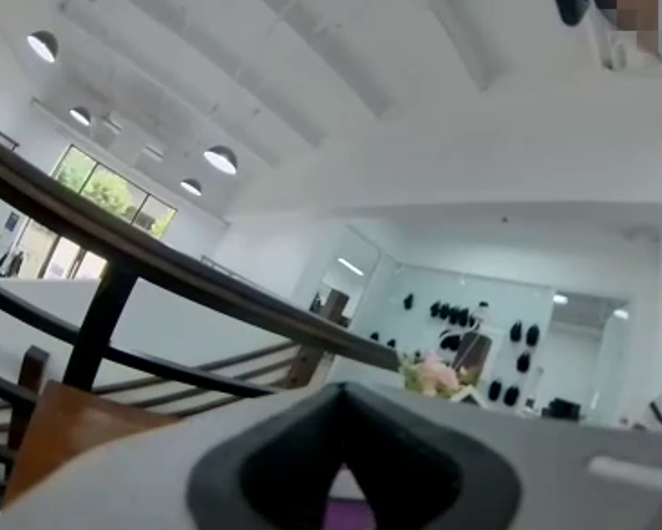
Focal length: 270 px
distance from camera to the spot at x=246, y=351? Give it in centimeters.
About 246.2 centimeters.
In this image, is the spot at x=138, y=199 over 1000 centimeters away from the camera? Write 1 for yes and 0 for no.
0
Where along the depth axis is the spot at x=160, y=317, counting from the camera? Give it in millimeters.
About 2008 millimeters.
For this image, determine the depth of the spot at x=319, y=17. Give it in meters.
About 2.910 meters.
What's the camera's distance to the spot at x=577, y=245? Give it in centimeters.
About 337.7 centimeters.
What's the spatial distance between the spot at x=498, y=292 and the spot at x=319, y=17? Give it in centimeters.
About 508.3 centimeters.
